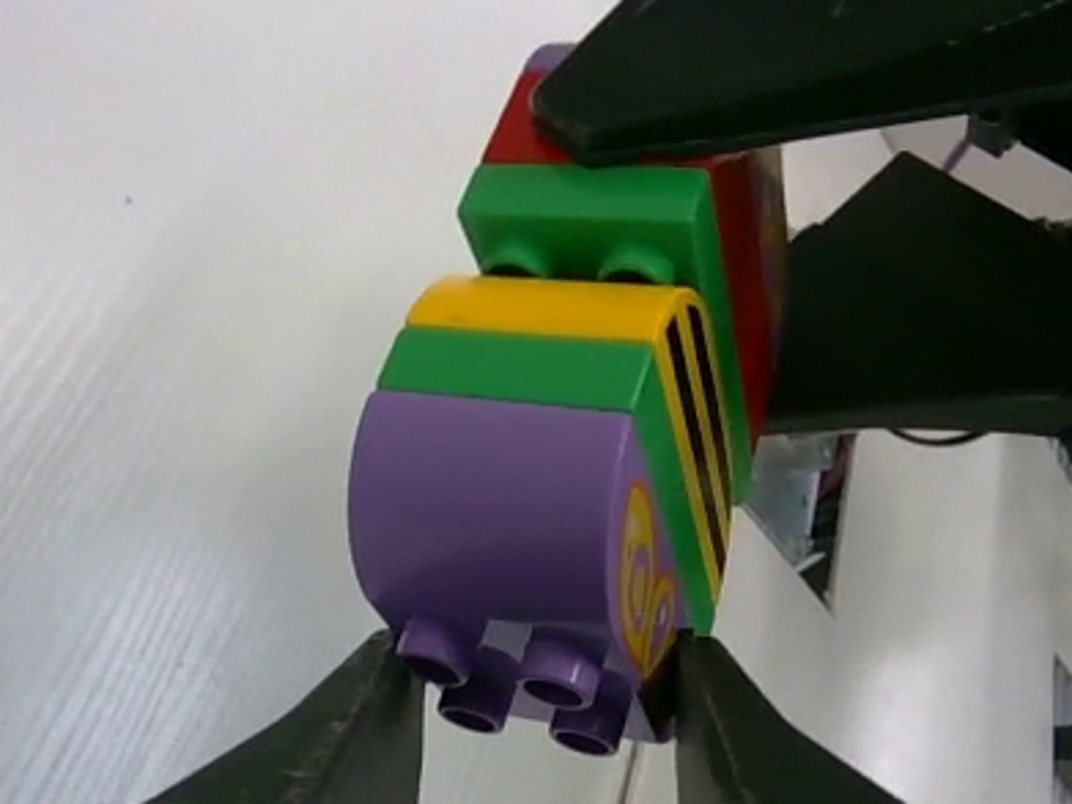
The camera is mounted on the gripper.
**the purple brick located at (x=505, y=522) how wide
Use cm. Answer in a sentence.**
Edge to edge, the purple brick located at (x=505, y=522) spans 4.1cm.

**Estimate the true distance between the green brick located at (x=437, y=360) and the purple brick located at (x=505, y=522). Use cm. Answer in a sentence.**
As the crow flies, the green brick located at (x=437, y=360) to the purple brick located at (x=505, y=522) is 2.2cm.

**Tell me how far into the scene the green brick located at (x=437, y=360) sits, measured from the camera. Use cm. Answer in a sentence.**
The green brick located at (x=437, y=360) lies at roughly 12.6cm from the camera.

